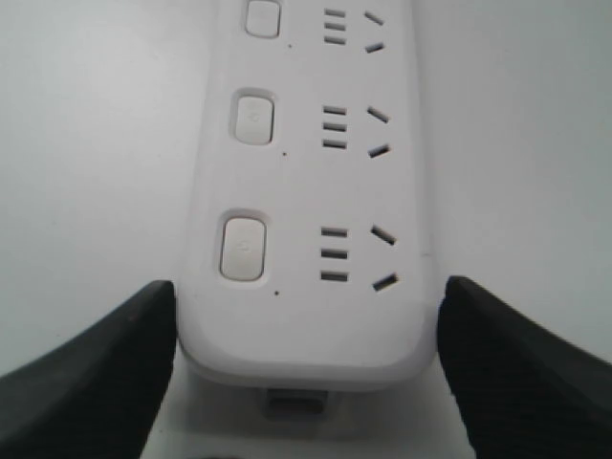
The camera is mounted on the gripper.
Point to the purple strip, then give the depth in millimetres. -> not found
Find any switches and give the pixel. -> x=242, y=246
